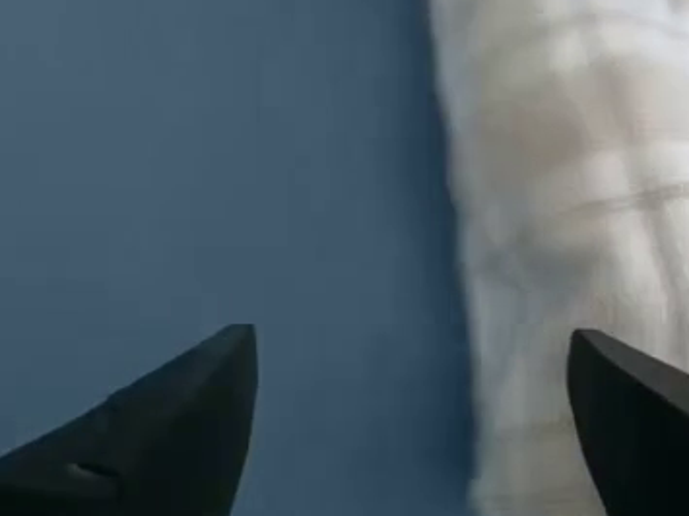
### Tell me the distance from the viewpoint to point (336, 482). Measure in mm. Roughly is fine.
143

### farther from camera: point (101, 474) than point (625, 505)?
No.

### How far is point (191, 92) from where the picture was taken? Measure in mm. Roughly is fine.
152

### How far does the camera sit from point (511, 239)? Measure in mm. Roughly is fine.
146

